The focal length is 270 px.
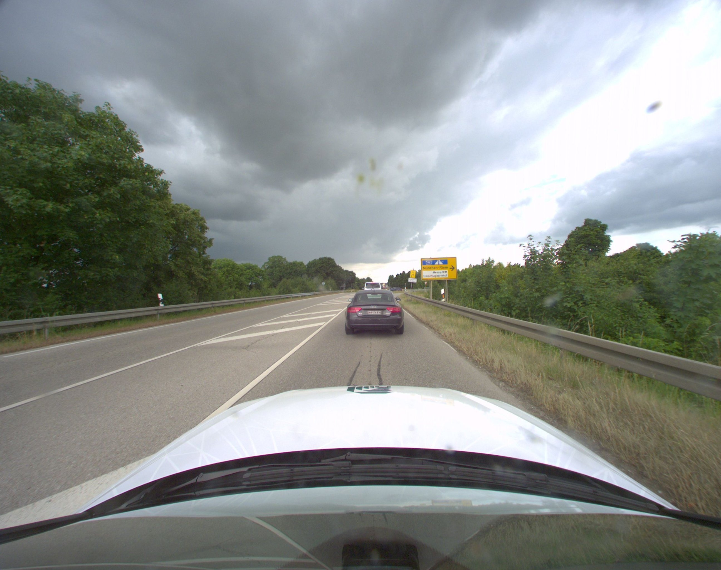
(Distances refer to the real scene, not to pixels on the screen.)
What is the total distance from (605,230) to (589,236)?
2097 mm

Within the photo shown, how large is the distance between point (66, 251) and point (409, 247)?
54.3 ft

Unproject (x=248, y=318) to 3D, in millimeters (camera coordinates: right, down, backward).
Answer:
(-5765, 1703, -13319)

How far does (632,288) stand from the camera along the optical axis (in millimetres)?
6165

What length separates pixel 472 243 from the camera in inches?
695

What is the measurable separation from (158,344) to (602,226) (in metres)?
31.3

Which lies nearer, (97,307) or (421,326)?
(421,326)

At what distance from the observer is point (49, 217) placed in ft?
32.0

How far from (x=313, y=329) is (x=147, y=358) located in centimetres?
473

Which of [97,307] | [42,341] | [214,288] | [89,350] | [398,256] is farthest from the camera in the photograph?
[214,288]

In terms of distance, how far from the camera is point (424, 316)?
11568mm

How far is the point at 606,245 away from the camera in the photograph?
22.6 m

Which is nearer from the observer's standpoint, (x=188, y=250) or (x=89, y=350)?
(x=89, y=350)

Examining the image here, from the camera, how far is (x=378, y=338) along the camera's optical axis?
305 inches

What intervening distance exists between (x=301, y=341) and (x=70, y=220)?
9699 millimetres

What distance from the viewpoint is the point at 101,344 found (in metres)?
7.49

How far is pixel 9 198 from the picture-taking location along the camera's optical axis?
7824 mm

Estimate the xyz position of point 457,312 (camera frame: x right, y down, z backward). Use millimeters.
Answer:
(3335, 1048, -9753)

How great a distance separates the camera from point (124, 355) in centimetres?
609

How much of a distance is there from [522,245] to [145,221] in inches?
612

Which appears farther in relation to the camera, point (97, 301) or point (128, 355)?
point (97, 301)

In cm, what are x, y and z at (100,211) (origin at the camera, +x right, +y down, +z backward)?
(-958, -255, -974)

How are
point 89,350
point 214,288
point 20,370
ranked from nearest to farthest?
point 20,370 < point 89,350 < point 214,288
